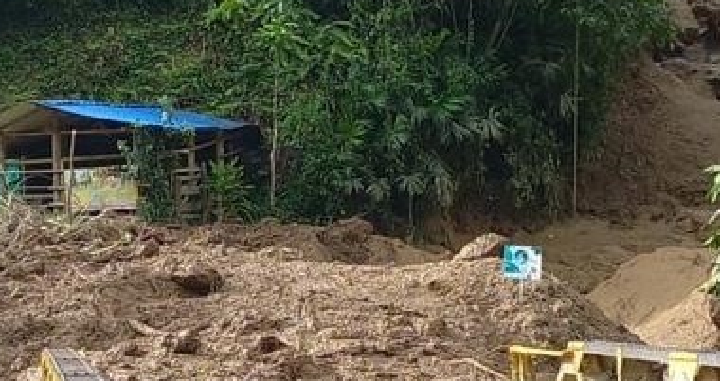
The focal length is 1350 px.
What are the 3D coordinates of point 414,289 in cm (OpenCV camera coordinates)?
(64, 118, 1611)

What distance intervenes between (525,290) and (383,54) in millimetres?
9593

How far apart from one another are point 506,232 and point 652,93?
6.93m

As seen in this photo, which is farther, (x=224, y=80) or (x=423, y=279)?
(x=224, y=80)

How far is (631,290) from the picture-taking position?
823 inches

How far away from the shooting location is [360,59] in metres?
24.0

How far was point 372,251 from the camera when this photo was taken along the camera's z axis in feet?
67.8

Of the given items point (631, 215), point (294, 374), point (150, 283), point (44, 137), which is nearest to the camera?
point (294, 374)

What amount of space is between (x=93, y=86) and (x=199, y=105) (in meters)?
2.76

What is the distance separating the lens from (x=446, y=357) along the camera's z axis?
14.2m

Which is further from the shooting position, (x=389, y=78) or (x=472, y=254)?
(x=389, y=78)

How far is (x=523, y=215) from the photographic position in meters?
26.4

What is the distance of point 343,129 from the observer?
23.6 m

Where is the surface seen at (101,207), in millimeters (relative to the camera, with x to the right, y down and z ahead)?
(-4285, 279, 22199)

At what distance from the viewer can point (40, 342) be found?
14.1 meters

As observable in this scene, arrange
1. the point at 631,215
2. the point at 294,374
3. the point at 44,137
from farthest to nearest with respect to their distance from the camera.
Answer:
the point at 631,215 → the point at 44,137 → the point at 294,374

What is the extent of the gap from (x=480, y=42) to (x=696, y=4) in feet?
34.7

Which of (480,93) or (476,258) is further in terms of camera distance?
(480,93)

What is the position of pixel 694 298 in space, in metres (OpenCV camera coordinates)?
(4.49, 1.46, 18.27)

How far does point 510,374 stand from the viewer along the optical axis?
549 inches

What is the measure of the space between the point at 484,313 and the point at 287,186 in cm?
890

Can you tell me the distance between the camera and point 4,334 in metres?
14.3

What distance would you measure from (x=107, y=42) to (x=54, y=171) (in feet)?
17.5
